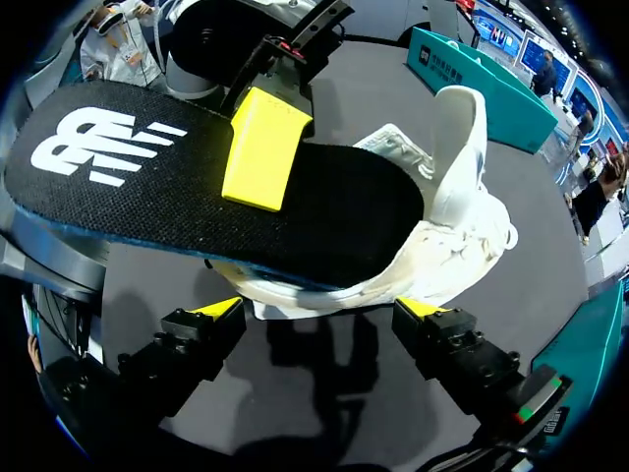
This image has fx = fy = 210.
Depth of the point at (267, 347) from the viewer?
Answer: 16.2 centimetres
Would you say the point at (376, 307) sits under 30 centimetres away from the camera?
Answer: Yes
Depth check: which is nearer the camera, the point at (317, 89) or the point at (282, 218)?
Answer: The point at (282, 218)
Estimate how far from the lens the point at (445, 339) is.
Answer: 6.2 centimetres
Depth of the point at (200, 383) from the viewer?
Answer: 13.9 centimetres
